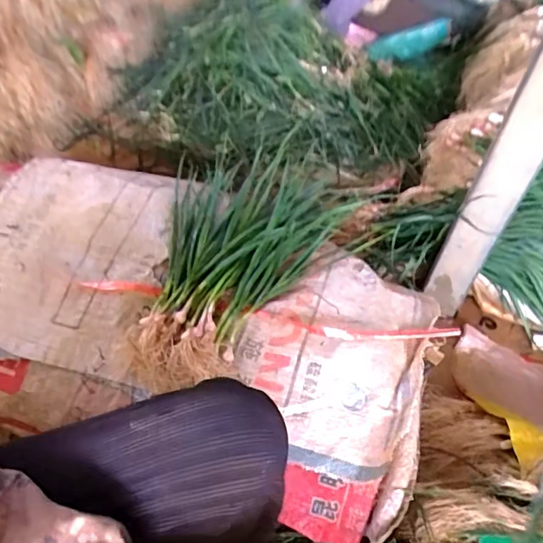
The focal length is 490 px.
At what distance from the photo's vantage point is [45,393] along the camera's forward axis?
74.0 cm

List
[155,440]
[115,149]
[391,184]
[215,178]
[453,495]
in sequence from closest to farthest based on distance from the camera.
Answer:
[155,440], [453,495], [215,178], [391,184], [115,149]

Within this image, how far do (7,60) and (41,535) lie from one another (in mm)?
1257

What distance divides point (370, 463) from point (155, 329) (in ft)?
1.158

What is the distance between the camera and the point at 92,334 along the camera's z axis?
75.8cm

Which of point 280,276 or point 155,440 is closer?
point 155,440

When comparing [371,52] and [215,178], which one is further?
[371,52]

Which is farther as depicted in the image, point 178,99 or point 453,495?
point 178,99

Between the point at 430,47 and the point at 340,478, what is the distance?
1469mm

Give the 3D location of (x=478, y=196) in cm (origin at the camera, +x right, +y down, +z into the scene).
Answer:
(33.7, -12.1, 83.5)

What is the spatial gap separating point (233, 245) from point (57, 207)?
0.332m

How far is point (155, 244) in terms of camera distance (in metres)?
0.840

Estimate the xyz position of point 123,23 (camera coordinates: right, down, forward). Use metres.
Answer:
(-0.470, -0.779, 1.598)

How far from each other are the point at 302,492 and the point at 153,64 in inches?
59.29

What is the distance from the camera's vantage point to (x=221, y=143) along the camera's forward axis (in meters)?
1.448

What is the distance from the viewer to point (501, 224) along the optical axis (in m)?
0.876

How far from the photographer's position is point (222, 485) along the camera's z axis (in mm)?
307

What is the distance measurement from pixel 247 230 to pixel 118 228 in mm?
237

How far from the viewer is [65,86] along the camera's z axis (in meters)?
1.418

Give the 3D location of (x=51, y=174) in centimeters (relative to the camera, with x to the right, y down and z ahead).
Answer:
(-41.3, -18.1, 92.2)

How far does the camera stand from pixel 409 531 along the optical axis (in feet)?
2.147

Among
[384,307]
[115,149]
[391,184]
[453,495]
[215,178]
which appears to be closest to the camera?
[453,495]

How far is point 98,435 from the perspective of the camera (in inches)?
12.97
